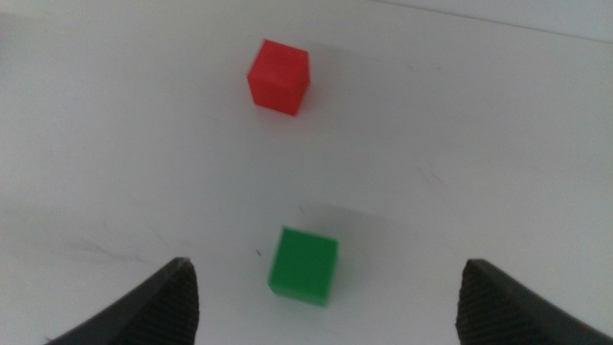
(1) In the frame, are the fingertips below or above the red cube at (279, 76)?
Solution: below
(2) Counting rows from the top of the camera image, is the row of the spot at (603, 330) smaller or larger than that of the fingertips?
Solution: larger
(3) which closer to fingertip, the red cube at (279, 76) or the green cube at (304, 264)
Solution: the green cube
